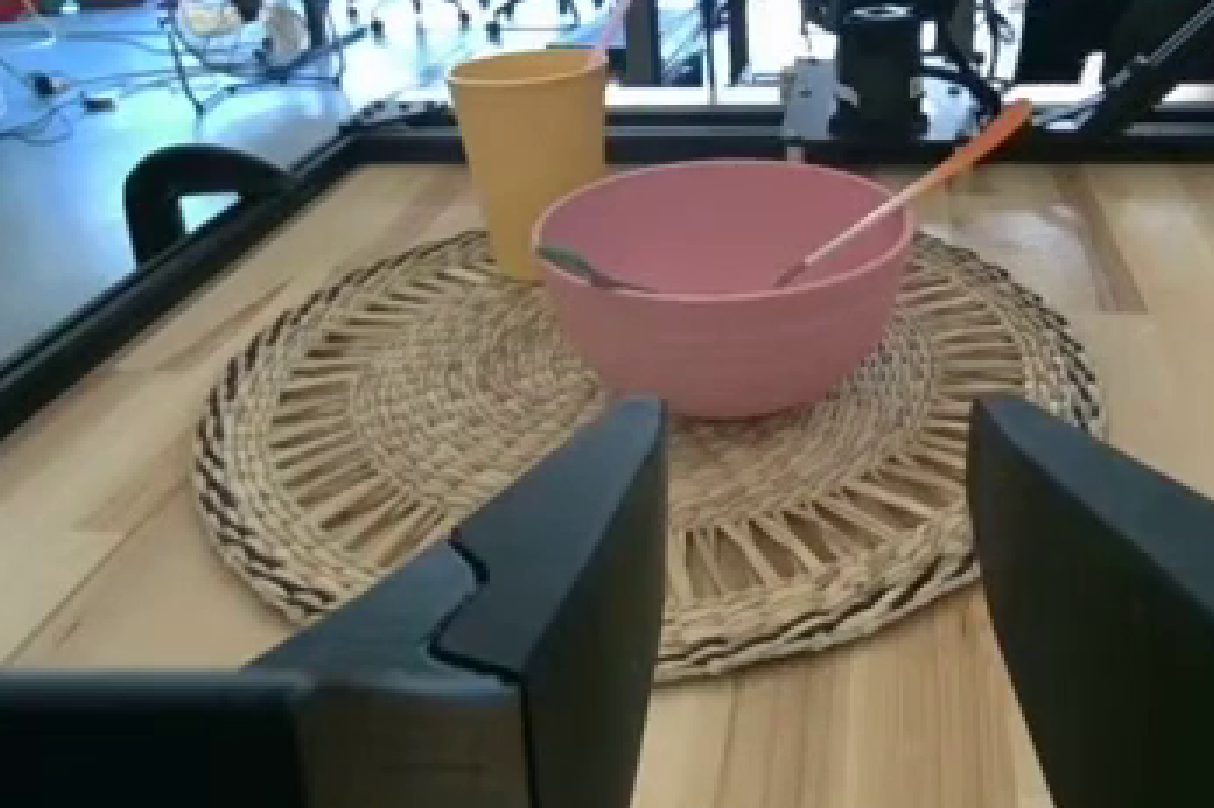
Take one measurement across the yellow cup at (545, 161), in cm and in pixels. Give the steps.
True size ≈ 6.7 cm
Opposite edges: (471, 174), (602, 152)
Size in the image = √((602 - 471)² + (174 - 152)²) = 133 px
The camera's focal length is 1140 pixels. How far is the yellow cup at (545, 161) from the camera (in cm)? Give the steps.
Distance = focal length · true size / size in the image = 1140 · 6.7 / 133 = 57.4 cm
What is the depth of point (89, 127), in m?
4.109
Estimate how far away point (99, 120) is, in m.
4.198
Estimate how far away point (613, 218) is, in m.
0.505
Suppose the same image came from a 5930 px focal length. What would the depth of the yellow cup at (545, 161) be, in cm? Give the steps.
Distance = focal length · true size / size in the image = 5930 · 6.7 / 133 = 298.7 cm
